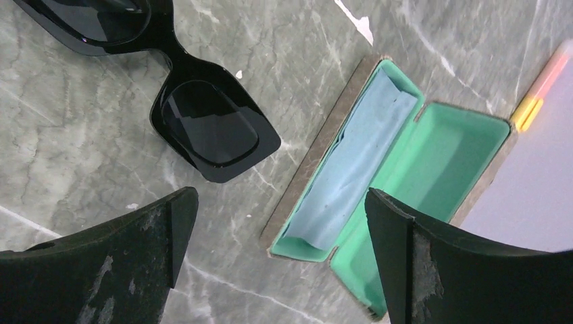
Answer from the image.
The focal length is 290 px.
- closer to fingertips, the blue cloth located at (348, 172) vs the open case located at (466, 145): The blue cloth.
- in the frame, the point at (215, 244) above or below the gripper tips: Below.
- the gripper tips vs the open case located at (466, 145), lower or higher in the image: Lower.
